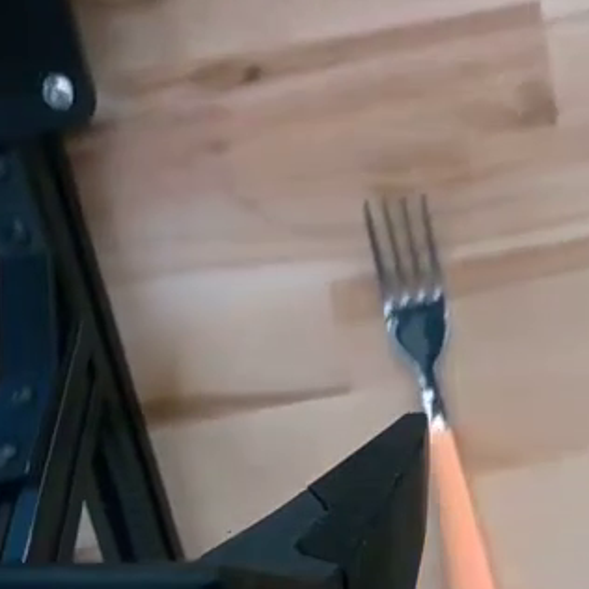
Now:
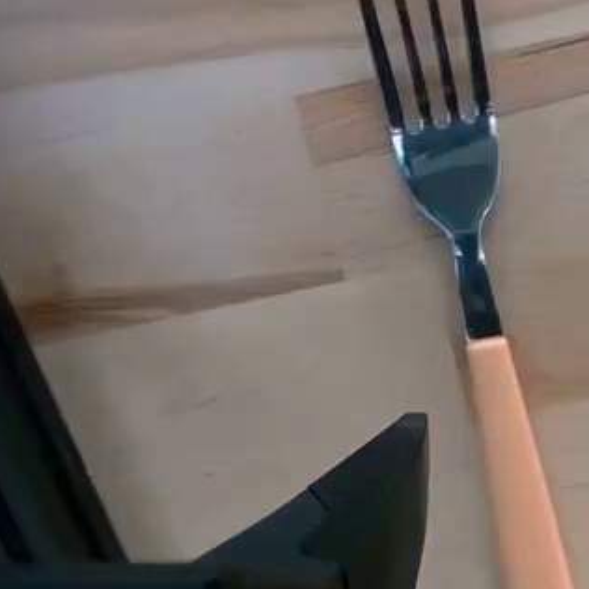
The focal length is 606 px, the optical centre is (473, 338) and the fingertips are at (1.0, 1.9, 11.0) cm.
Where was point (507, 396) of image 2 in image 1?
[451, 467]
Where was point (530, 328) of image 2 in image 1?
[466, 424]
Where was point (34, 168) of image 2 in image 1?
[166, 321]
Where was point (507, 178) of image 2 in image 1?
[453, 332]
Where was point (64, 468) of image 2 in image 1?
[161, 513]
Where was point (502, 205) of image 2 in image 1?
[449, 348]
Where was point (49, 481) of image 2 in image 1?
[151, 521]
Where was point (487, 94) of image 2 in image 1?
[441, 283]
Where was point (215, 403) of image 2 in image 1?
[258, 470]
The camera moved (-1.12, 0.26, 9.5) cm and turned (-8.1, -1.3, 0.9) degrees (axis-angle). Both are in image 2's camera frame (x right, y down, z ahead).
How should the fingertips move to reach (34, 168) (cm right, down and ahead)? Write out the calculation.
Same point in image 1: (166, 321)
Lens distortion: small
Corrected for the turn = (166, 321) rotated by (8.1, 1.3, -0.9) degrees = (178, 240)
Parallax in x = 178 - 34 = 144 px
Pixels from centre = 178 - 473 = -295 px
Depth = (focal length · move right - pixels from centre · move ahead) / parallax = (606 · (-1.12) - (-295) · 9.5) / 144 = (-678.72 - (-2802.5)) / 144 = 2123.78 / 144 = 14.7 cm
Right of the camera ≈ -10.8 cm
Down from the camera ≈ -4.2 cm
From the fingertips = (right, down, depth) - fingertips = (-10.8, -4.2, 14.7) - (1.0, 1.9, 11.0) = (-11.8, -6.1, 3.7) cm
Between the fingers? no
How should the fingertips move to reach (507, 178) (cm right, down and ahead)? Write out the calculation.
Same point in image 1: (453, 332)
Lens distortion: small
Corrected for the turn = (453, 332) rotated by (8.1, 1.3, -0.9) degrees = (466, 246)
Parallax in y = 246 - 178 = 68 px
Pixels from centre = 246 - 338 = -92 px
Depth = (focal length · move down - pixels from centre · move ahead) / parallax = (606 · 0.26 - (-92) · 9.5) / 68 = (157.56 - (-874)) / 68 = 1031.56 / 68 = 15.2 cm
Right of the camera = (x - centre x) · depth / focal length = (507 - 473) · 15.2 / 606 = 0.9 cm
Down from the camera = (y - centre y) · depth / focal length = (178 - 338) · 15.2 / 606 = -4.0 cm
From the fingertips = (right, down, depth) - fingertips = (0.9, -4.0, 15.2) - (1.0, 1.9, 11.0) = (-0.1, -5.9, 4.2) cm
Between the fingers? no
